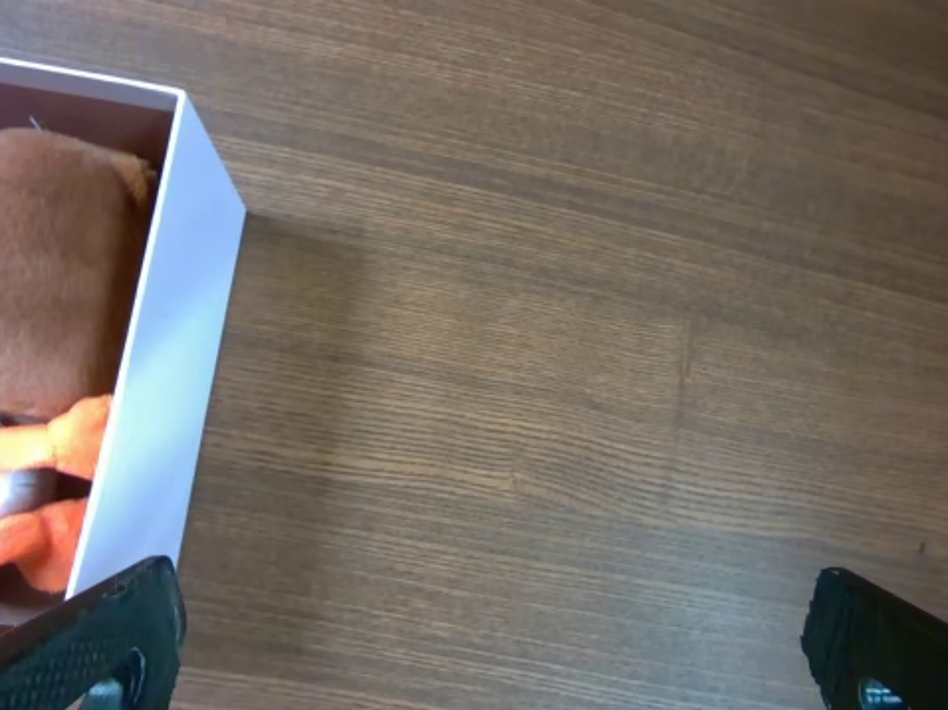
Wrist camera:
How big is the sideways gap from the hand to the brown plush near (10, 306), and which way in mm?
Left 157 millimetres
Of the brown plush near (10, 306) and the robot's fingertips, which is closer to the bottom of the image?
The robot's fingertips
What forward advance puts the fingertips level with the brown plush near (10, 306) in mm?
116 millimetres
